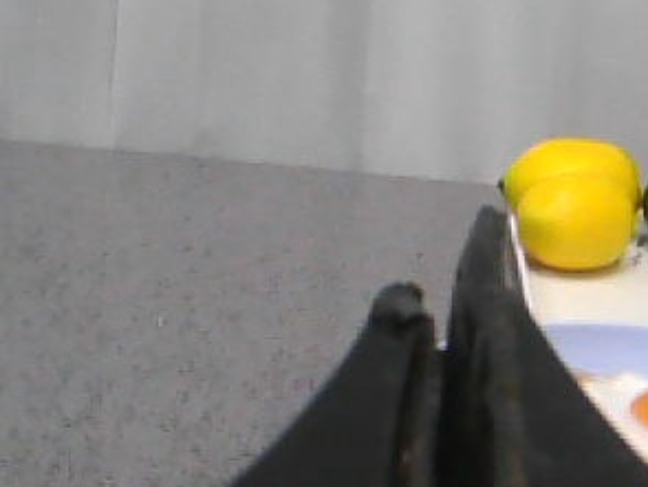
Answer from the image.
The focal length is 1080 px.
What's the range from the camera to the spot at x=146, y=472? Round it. That's 39 centimetres.
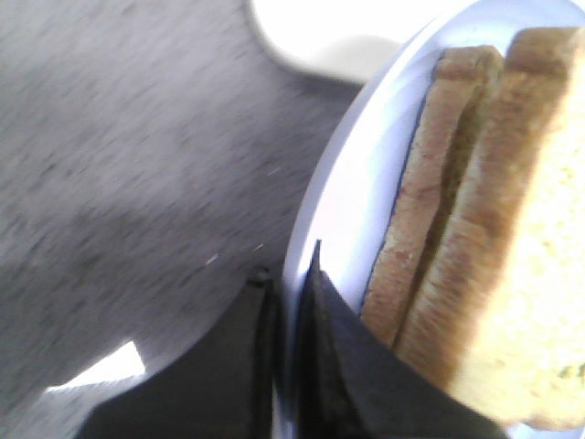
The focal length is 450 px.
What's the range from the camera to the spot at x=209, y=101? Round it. That's 21 centimetres.
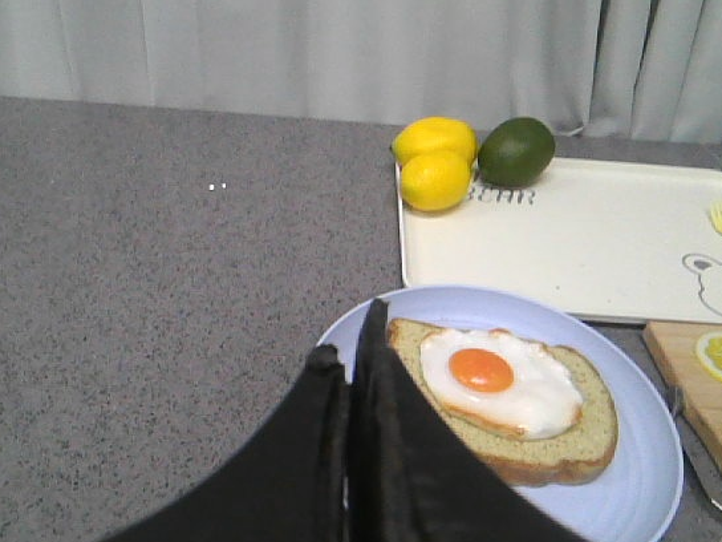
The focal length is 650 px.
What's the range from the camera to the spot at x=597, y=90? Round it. That's 77 centimetres.
